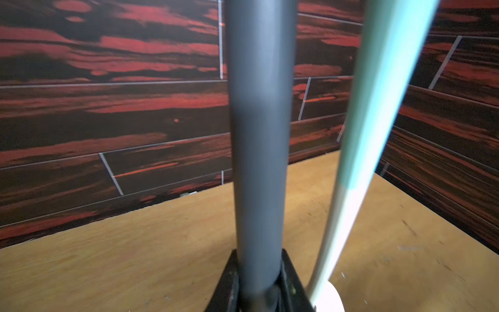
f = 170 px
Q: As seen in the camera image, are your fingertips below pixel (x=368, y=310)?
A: no
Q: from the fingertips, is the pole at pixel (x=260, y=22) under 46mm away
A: no
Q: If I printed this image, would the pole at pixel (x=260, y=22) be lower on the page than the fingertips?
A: no
